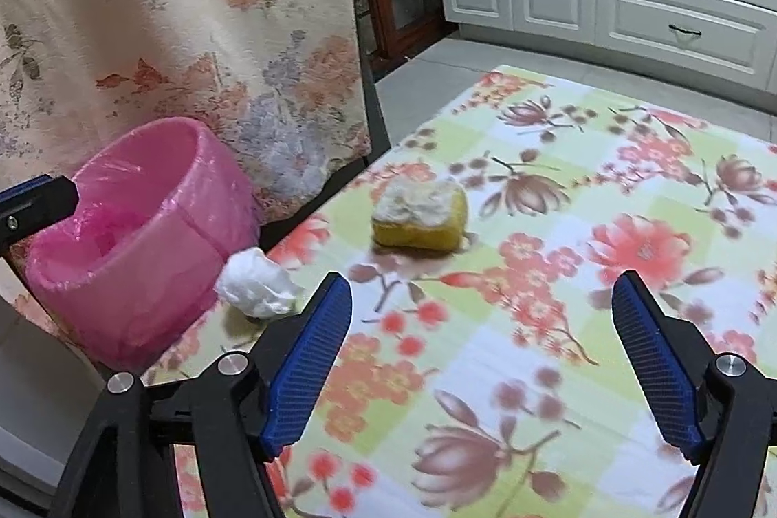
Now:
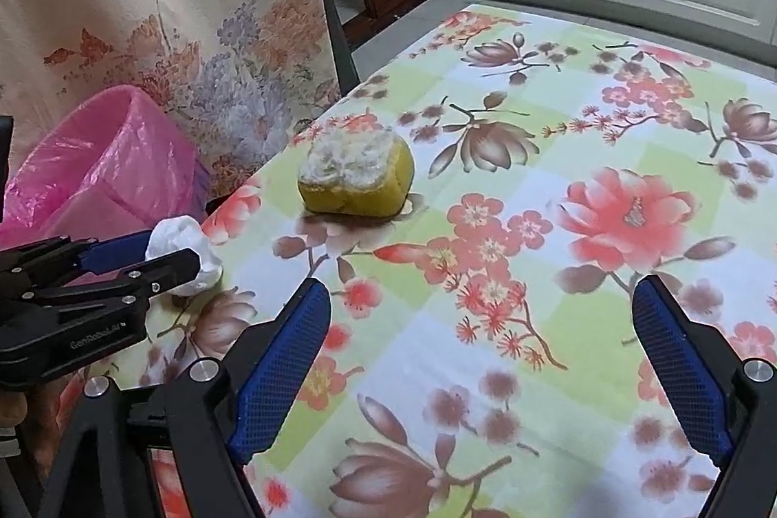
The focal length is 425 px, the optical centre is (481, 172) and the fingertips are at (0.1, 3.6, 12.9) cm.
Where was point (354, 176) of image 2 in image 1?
[425, 217]
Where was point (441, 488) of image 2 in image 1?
[506, 457]
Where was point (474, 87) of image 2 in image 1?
[511, 143]
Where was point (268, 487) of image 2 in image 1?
[354, 470]
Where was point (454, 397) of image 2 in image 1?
[513, 388]
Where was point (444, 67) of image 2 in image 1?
[484, 124]
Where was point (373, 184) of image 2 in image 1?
[441, 223]
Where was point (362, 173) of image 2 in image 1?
[432, 214]
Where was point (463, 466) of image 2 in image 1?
[523, 439]
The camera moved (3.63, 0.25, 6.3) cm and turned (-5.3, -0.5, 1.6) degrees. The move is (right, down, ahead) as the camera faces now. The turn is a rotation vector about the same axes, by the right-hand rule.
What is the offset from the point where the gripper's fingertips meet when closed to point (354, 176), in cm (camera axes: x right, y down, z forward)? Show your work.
Same point in image 1: (425, 217)
Lens distortion: small
With the camera's turn undone = (425, 217) rotated by (5.3, 0.5, -1.6) degrees = (430, 179)
Disparity in x = 430 − 354 = 76 px
Pixels from centre = 430 − 481 = -51 px
Depth = (focal length × move right − pixels from centre × move ahead) / disparity = (425 × 3.63 − (-51) × 6.3) / 76 = (1542.75 − (-321.3)) / 76 = 1864.05 / 76 = 24.5 cm
Right of the camera ≈ -7.5 cm
Down from the camera ≈ 0.2 cm
From the fingertips = (right, down, depth) − fingertips = (-7.5, 0.2, 24.5) − (0.1, 3.6, 12.9) = (-7.6, -3.4, 11.6) cm
Would the fingertips close on that exact spot? no
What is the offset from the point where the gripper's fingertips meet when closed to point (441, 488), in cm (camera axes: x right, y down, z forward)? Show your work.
Same point in image 1: (506, 457)
Lens distortion: too large to triangulate
Depth ≈ 14.2 cm
Right of the camera ≈ -1.7 cm
Down from the camera ≈ 13.2 cm
From the fingertips = (right, down, depth) − fingertips = (-1.7, 13.2, 14.2) − (0.1, 3.6, 12.9) = (-1.8, 9.6, 1.3) cm
Would the fingertips close on that exact spot? no
